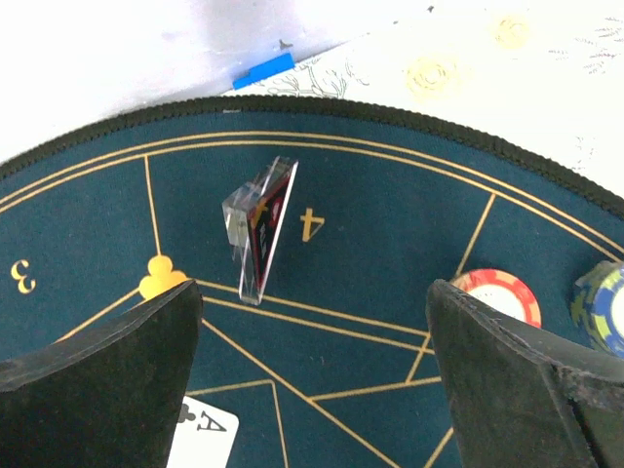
Query: From the camera, how far is the point at (x=549, y=186)? Reply in plain English.
Result: About 18.7 centimetres.
Query: Work out how far the point at (x=436, y=377) is from the camera's viewpoint. Reply in plain English.
Result: About 18.3 centimetres from the camera.
Query: Estimate the real-world distance between the point at (x=436, y=377) and the point at (x=176, y=228). Reply in plain English.
Result: About 13.9 centimetres, straight-line.
Query: Checking: how far is the point at (x=394, y=415) from my camera right now? Reply in plain English.
Result: About 18.3 centimetres from the camera.
Query: Estimate the camera's range to the point at (x=86, y=272). Reply in plain English.
Result: Around 20.9 centimetres.
Query: Range to the point at (x=205, y=447)? Reply in plain English.
Result: Estimated at 19.1 centimetres.
Query: depth from camera for the point at (x=28, y=315)
Reply in plain English.
Result: It's 21.0 centimetres away.
Query: What distance is the point at (x=176, y=228) from the camera at? Reply in plain English.
Result: 20.6 centimetres from the camera.
